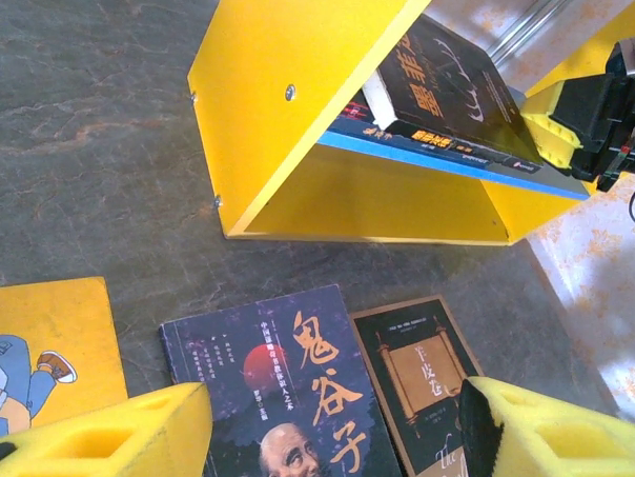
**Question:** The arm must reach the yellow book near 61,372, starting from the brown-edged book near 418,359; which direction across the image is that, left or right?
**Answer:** left

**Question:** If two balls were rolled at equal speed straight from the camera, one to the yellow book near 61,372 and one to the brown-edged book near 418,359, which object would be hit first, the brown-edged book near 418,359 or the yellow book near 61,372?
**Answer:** the yellow book

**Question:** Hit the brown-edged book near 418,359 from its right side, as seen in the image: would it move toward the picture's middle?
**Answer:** yes

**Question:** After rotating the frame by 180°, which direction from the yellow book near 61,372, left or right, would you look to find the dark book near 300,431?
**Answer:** left

